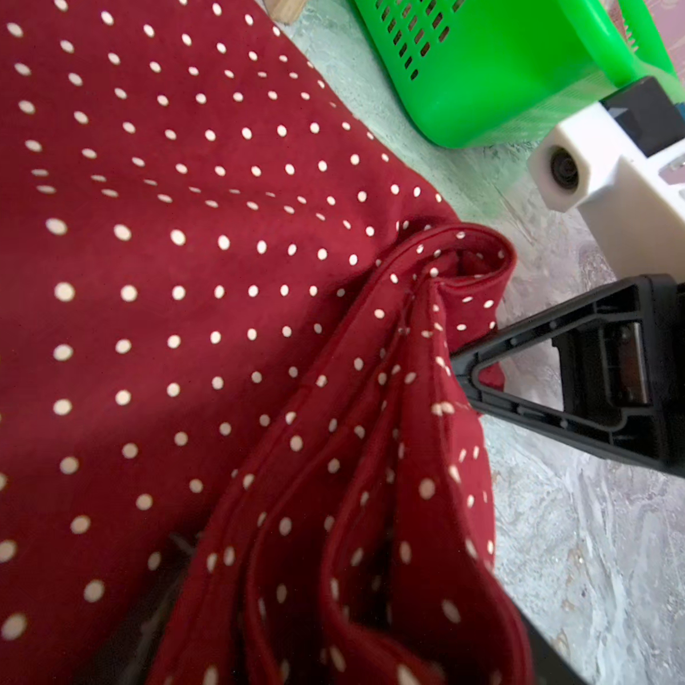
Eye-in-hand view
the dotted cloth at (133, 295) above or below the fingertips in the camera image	Above.
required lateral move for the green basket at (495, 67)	Right.
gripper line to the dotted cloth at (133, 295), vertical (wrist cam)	Up 51mm.
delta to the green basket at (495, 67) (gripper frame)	Right 84mm; up 113mm; forward 162mm.
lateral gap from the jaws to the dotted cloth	Left 51mm.
